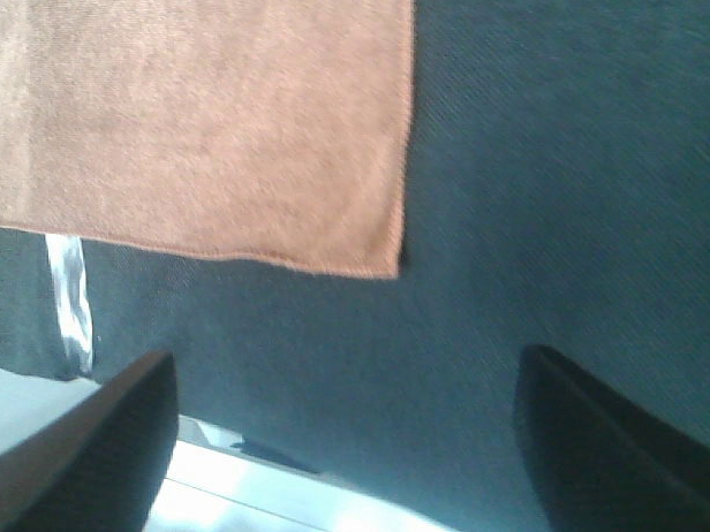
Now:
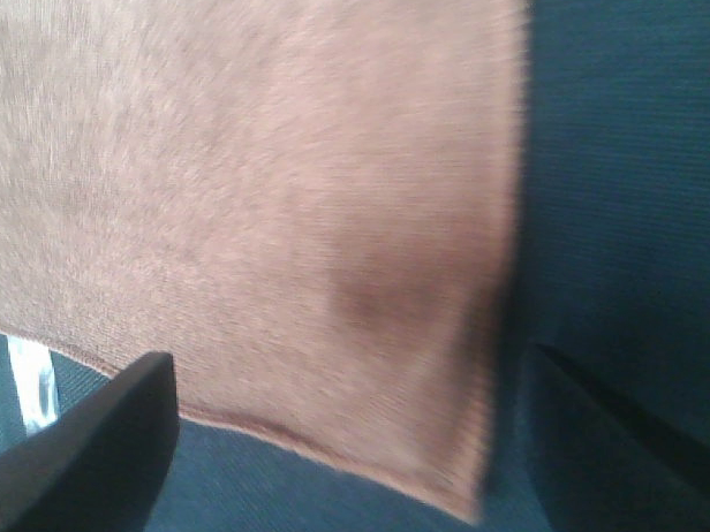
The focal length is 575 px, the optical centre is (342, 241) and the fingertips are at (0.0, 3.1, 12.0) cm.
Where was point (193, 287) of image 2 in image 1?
[207, 170]
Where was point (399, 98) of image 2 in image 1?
[347, 22]
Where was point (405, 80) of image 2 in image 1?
[350, 11]
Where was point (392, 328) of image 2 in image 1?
[344, 173]
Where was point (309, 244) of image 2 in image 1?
[290, 126]
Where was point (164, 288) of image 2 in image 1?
[184, 175]
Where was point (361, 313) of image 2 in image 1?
[324, 167]
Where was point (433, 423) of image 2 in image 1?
[372, 227]
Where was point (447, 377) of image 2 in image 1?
[379, 196]
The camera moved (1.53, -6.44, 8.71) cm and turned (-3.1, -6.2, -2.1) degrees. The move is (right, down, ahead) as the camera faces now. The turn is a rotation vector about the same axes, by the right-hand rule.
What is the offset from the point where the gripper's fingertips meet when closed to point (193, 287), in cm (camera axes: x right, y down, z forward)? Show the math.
Match in image 1: (207, 170)
Lens distortion: small
Without the rotation = (207, 170) rotated by (3.1, 6.2, 2.1) degrees = (274, 136)
Disparity in y = 136 − 287 = -151 px
Pixels from centre = 136 − 241 = -105 px
Depth = (focal length × move down − pixels from centre × move ahead) ÷ disparity = (575 × (-6.44) − (-105) × 8.71) ÷ (-151) = (-3703 − (-914.55)) ÷ (-151) = -2788.45 ÷ (-151) = 18.5 cm
Right of the camera = (x − centre x) × depth ÷ focal length = (193 − 342) × 18.5 ÷ 575 = -4.8 cm
Down from the camera = (y − centre y) × depth ÷ focal length = (287 − 241) × 18.5 ÷ 575 = 1.5 cm
Offset = (right, down, depth) − fingertips = (-4.8, 1.5, 18.5) − (0.0, 3.1, 12.0) = (-4.8, -1.6, 6.5) cm
Would closing now pinch that exact spot? no
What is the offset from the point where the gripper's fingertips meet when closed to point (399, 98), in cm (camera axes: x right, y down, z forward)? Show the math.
Match in image 1: (347, 22)
Lens distortion: small
Without the rotation = (347, 22) rotated by (3.1, 6.2, 2.1) degrees = (419, -15)
Disparity in y = -15 − 98 = -113 px
Pixels from centre = -15 − 241 = -256 px
Depth = (focal length × move down − pixels from centre × move ahead) ÷ disparity = (575 × (-6.44) − (-256) × 8.71) ÷ (-113) = (-3703 − (-2229.76)) ÷ (-113) = -1473.24 ÷ (-113) = 13.0 cm
Right of the camera = (x − centre x) × depth ÷ focal length = (399 − 342) × 13.0 ÷ 575 = 1.3 cm
Down from the camera = (y − centre y) × depth ÷ focal length = (98 − 241) × 13.0 ÷ 575 = -3.2 cm
Offset = (right, down, depth) − fingertips = (1.3, -3.2, 13.0) − (0.0, 3.1, 12.0) = (1.3, -6.3, 1.0) cm
Would closing now pinch that exact spot? no
